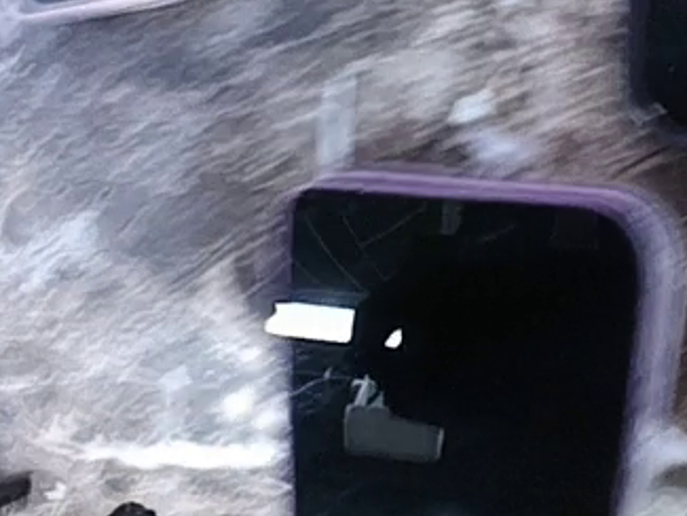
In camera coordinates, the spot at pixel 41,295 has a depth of 8.4 inches.
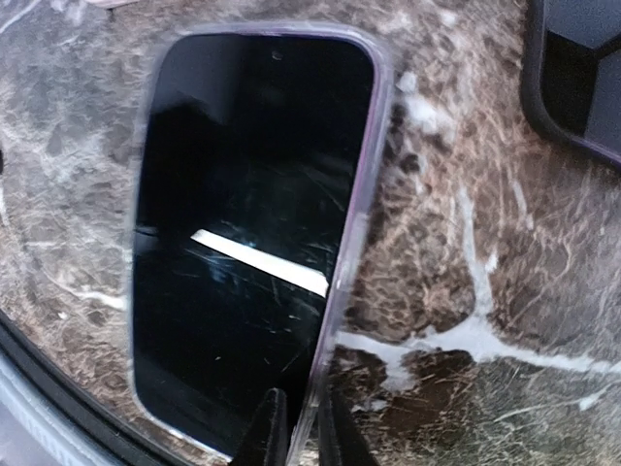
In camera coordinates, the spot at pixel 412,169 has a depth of 3.4 inches.
